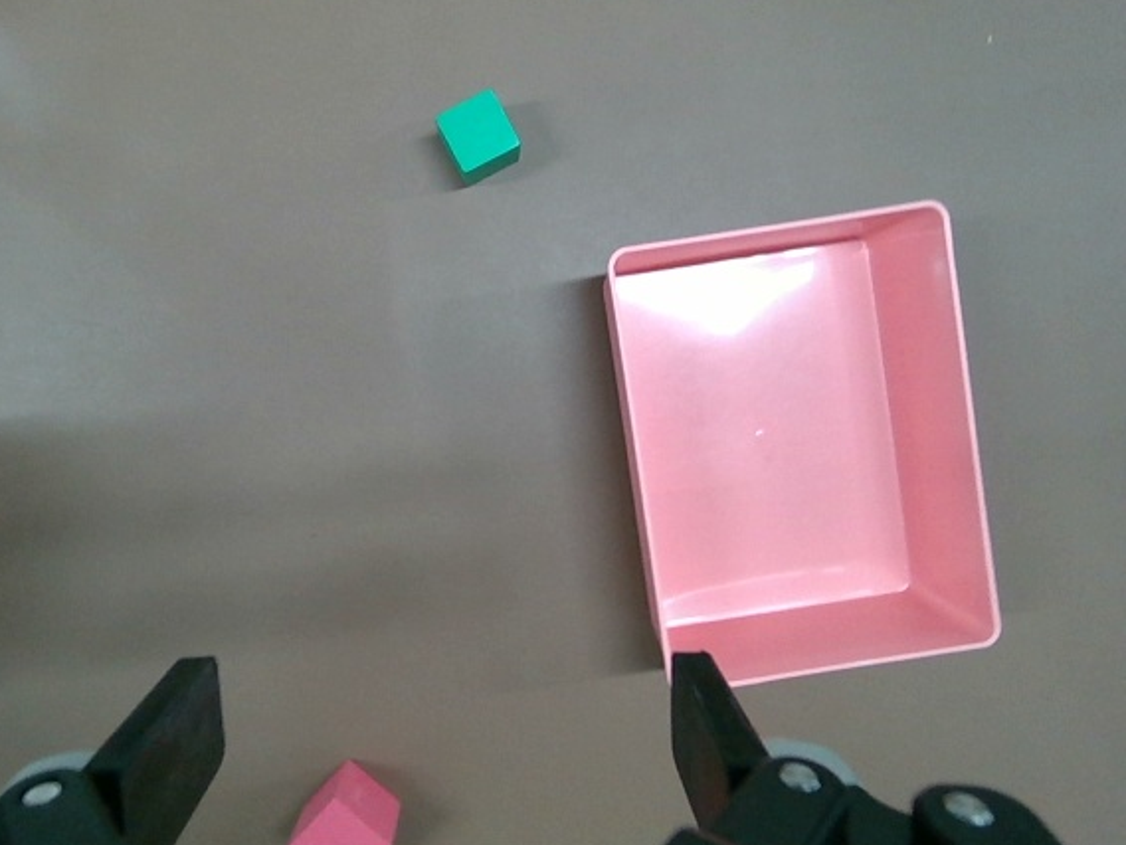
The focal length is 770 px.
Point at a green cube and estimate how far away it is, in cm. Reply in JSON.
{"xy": [477, 131], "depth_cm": 58.2}
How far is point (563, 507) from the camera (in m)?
0.644
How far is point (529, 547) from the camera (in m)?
0.646
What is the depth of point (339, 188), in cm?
62.9
